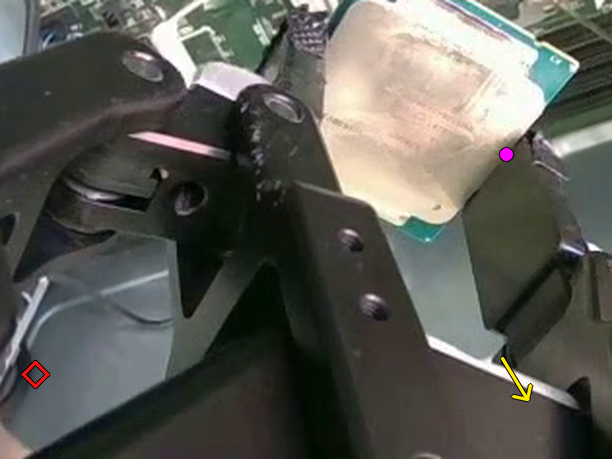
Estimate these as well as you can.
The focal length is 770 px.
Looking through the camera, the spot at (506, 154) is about 147 millimetres away.
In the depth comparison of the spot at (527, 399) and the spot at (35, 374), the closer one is the spot at (527, 399).
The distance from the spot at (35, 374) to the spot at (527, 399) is 303 millimetres.
